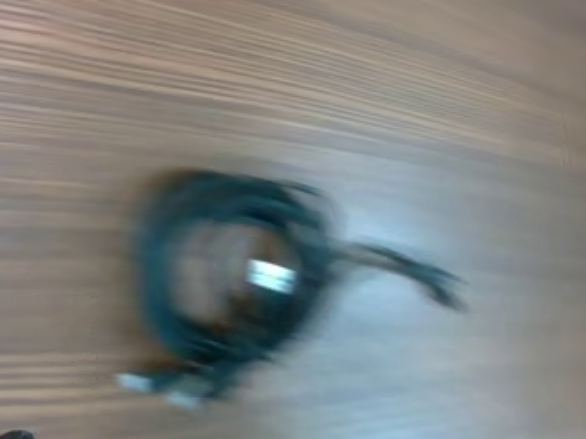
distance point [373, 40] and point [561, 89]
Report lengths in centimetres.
18.1 centimetres
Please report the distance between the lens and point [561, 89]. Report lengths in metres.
0.438 metres
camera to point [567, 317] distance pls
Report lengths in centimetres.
46.1 centimetres
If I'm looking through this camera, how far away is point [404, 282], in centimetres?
36.9 centimetres
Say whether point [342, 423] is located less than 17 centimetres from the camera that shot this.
No
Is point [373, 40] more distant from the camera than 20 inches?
No
